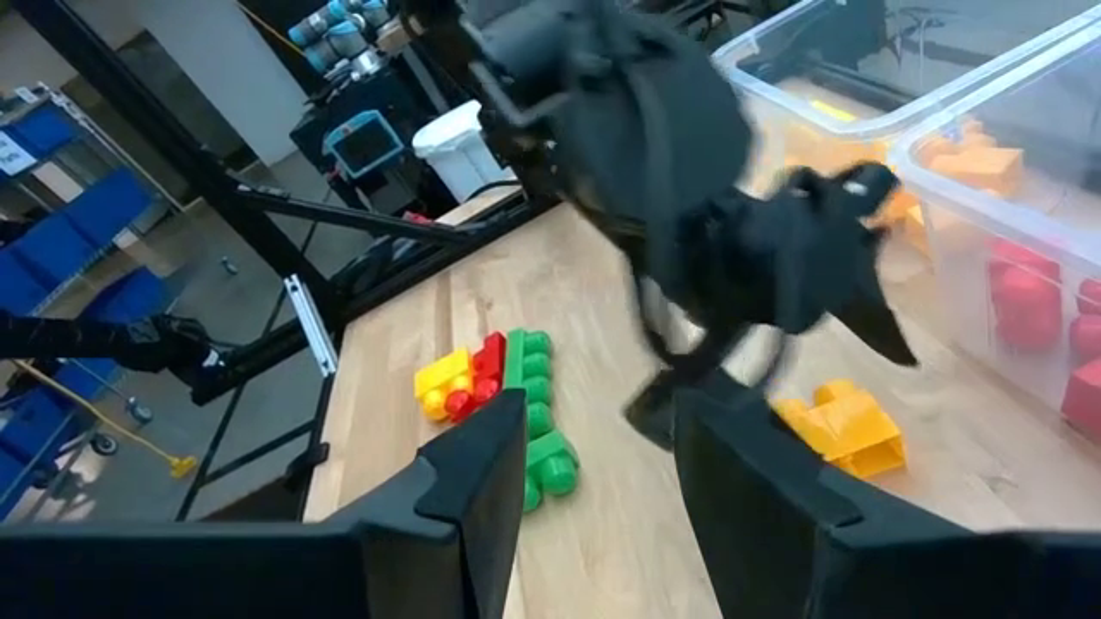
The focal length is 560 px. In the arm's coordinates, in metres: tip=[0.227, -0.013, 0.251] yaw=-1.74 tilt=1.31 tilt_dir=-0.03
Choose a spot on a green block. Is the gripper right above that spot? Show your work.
Green block: pixel (525, 343)
Spot straight below the gripper: below the image
Error right in the image ≈ -0.164 m
Error up in the image ≈ 0.339 m
Image right, in the arm's axes = (cos(yaw), sin(yaw)) = (cos(-1.74), sin(-1.74)) = (-0.168, -0.986)
Image up, in the arm's axes = (-sin(yaw), cos(yaw)) = (0.986, -0.168)
Move = error right × image right + error up × image up = -0.164 × (-0.168, -0.986) + 0.339 × (0.986, -0.168) = (0.362, 0.105) m
New position = tip + move = (0.227, -0.013) + (0.362, 0.105) = (0.589, 0.092) m
Length of the move = √(0.362² + 0.105²) = 0.377 m
Lined up (within 0.02 m)? 0.377 ≥ 0.02, so no
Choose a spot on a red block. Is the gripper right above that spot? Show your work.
Red block: pixel (1079, 410)
Spot straight below the gripper: below the image
Error right in the image ≈ 0.171 m
Error up in the image ≈ 0.128 m
Image right, in the arm's axes = (cos(yaw), sin(yaw)) = (cos(-1.74), sin(-1.74)) = (-0.168, -0.986)
Image up, in the arm's axes = (-sin(yaw), cos(yaw)) = (0.986, -0.168)
Move = error right × image right + error up × image up = 0.171 × (-0.168, -0.986) + 0.128 × (0.986, -0.168) = (0.097, -0.190) m
New position = tip + move = (0.227, -0.013) + (0.097, -0.190) = (0.324, -0.203) m
Length of the move = √(0.097² + (-0.190)²) = 0.213 m
Lined up (within 0.02 m)? 0.213 ≥ 0.02, so no
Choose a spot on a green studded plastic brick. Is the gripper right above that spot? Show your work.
Green studded plastic brick: pixel (553, 456)
Spot straight below the gripper: below the image
Error right in the image ≈ -0.138 m
Error up in the image ≈ 0.199 m
Image right, in the arm's axes = (cos(yaw), sin(yaw)) = (cos(-1.74), sin(-1.74)) = (-0.168, -0.986)
Image up, in the arm's axes = (-sin(yaw), cos(yaw)) = (0.986, -0.168)
Move = error right × image right + error up × image up = -0.138 × (-0.168, -0.986) + 0.199 × (0.986, -0.168) = (0.219, 0.103) m
New position = tip + move = (0.227, -0.013) + (0.219, 0.103) = (0.446, 0.090) m
Length of the move = √(0.219² + 0.103²) = 0.242 m
Lined up (within 0.02 m)? 0.242 ≥ 0.02, so no
